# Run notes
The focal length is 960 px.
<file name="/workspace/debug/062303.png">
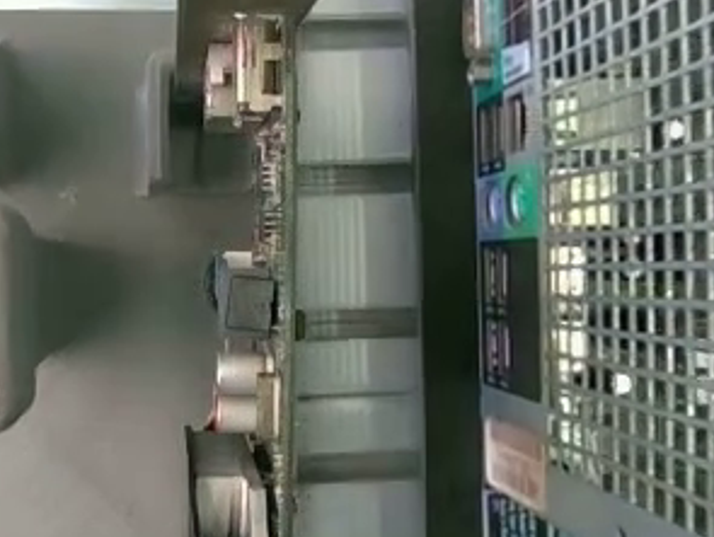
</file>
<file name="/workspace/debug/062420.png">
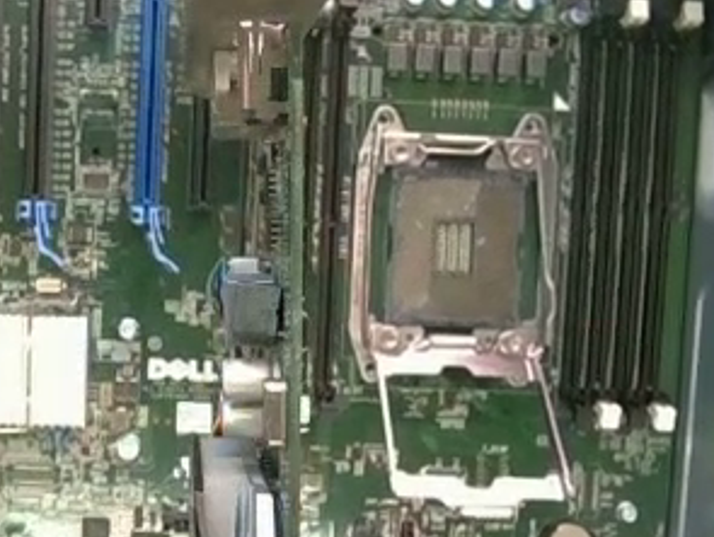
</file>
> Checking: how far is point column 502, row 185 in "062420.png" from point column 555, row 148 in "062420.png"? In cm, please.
2.5 cm
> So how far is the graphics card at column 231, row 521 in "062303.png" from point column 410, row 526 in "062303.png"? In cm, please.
14.2 cm
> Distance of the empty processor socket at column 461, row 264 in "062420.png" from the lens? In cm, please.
37.0 cm
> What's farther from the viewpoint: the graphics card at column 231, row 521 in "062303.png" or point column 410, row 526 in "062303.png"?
point column 410, row 526 in "062303.png"
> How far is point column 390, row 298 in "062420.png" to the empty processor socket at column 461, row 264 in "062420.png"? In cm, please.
2.9 cm
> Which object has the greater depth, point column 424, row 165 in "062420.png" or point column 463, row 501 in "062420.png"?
point column 424, row 165 in "062420.png"
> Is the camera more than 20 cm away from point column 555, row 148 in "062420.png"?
yes
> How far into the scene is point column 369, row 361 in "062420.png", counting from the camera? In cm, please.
36.3 cm
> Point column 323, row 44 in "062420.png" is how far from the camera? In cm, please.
36.0 cm
